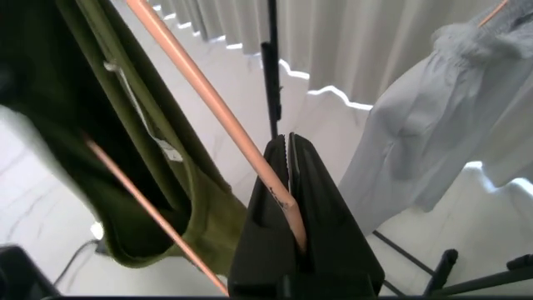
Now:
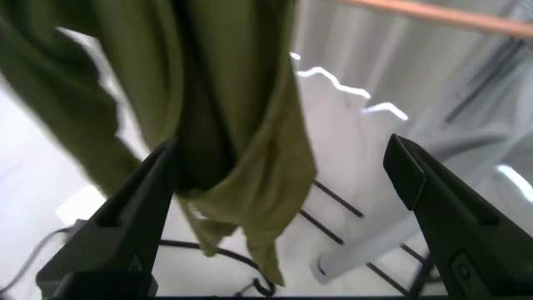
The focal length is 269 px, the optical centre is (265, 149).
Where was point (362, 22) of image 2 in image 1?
[363, 45]
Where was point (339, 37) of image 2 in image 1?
[344, 60]
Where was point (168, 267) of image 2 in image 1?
[186, 276]
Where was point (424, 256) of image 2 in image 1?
[435, 270]
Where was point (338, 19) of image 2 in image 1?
[342, 43]
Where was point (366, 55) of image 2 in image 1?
[370, 75]
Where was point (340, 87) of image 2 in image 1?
[348, 106]
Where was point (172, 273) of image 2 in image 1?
[189, 282]
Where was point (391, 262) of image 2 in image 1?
[400, 276]
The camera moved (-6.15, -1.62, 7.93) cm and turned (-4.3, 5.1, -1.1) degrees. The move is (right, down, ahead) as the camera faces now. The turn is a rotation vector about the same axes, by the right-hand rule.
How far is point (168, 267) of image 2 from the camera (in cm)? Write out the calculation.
Match in image 1: (186, 276)
Lens distortion: small
With the camera's turn undone = (186, 276) rotated by (4.3, -5.1, 1.1) degrees = (160, 254)
Parallax in y = 254 - 267 = -13 px
Pixels from centre = 254 - 149 = 105 px
Depth = (focal length * move down - pixels from centre * move ahead) / parallax = (269 * (-1.62) - 105 * 7.93) / (-13) = (-435.78 - 832.65) / (-13) = -1268.43 / (-13) = 97.6 cm
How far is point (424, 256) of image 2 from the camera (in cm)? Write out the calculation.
Match in image 1: (435, 270)
Lens distortion: small
With the camera's turn undone = (435, 270) rotated by (4.3, -5.1, 1.1) degrees = (397, 244)
Parallax in x = 397 - 424 = -27 px
Pixels from centre = 397 - 265 = 132 px
Depth = (focal length * move right - pixels from centre * move ahead) / parallax = (269 * (-6.15) - 132 * 7.93) / (-27) = (-1654.35 - 1046.76) / (-27) = -2701.11 / (-27) = 100.0 cm
